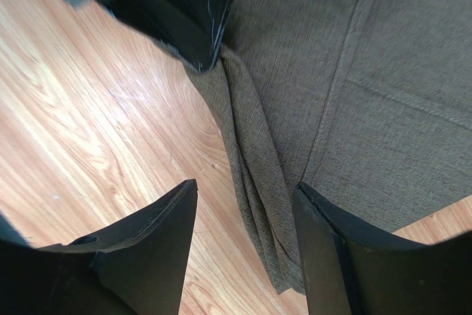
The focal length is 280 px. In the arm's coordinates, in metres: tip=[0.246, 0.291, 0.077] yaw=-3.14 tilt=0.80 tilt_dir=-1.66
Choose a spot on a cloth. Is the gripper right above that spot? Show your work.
Cloth: pixel (364, 90)
Going straight down, the gripper lands at: (237, 173)
Error right in the picture ≈ 0.095 m
Error up in the picture ≈ 0.059 m
Picture right, in the arm's axes = (cos(yaw), sin(yaw)) = (cos(-3.14), sin(-3.14)) = (-1.000, -0.002)
Picture up, in the arm's axes = (-sin(yaw), cos(yaw)) = (0.002, -1.000)
Move = error right * picture right + error up * picture up = 0.095 * (-1.000, -0.002) + 0.059 * (0.002, -1.000) = (-0.095, -0.059) m
Goal = tip + move = (0.246, 0.291) + (-0.095, -0.059) = (0.151, 0.232) m
Length of the move = sqrt((-0.095)^2 + (-0.059)^2) = 0.112 m
Lined up (within 0.02 m)? 0.112 >= 0.02, so no
